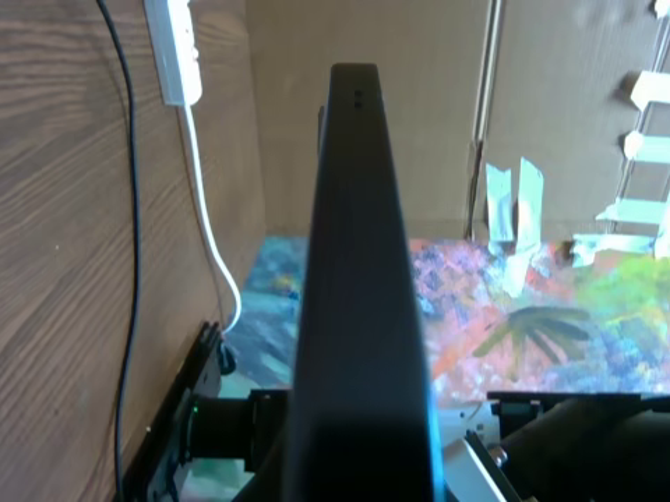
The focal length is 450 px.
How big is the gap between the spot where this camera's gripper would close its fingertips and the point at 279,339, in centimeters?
110.5

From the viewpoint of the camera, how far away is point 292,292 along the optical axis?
3.612 ft

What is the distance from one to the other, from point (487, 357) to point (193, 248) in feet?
2.826

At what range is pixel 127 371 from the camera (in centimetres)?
41.9

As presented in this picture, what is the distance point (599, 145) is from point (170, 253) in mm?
834

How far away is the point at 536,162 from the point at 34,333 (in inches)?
34.99

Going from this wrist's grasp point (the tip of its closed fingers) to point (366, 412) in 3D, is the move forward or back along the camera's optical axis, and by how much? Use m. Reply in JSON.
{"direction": "back", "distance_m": 0.043}

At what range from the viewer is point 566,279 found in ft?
3.383

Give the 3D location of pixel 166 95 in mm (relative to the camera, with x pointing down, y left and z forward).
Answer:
(-164, 176, 485)

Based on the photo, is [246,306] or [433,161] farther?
[246,306]

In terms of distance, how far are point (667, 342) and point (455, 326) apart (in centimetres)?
54.7

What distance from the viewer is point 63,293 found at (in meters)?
0.330

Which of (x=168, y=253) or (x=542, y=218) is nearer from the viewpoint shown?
(x=168, y=253)

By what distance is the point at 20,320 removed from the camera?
0.290 metres

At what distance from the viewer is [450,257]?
1.021 meters

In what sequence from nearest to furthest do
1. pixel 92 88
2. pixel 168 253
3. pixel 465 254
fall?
pixel 92 88, pixel 168 253, pixel 465 254

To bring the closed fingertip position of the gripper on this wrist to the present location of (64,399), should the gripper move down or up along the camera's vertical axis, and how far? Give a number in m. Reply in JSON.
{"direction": "down", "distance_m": 0.073}

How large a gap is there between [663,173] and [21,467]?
111.6 centimetres

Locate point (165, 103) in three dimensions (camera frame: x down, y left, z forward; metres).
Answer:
(-0.157, 0.180, 0.490)

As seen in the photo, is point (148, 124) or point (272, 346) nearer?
point (148, 124)

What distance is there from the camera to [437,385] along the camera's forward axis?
3.984 feet

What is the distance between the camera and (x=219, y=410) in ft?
1.590

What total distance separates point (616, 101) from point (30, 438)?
100.7cm

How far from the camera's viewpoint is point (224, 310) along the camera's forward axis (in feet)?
2.286

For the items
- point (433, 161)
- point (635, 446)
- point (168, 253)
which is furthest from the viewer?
point (433, 161)

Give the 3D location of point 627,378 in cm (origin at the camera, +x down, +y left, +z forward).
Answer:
(34.0, -78.0, 116.3)

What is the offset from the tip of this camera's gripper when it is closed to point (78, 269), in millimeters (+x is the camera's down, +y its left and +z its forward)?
(-20, 195, 253)
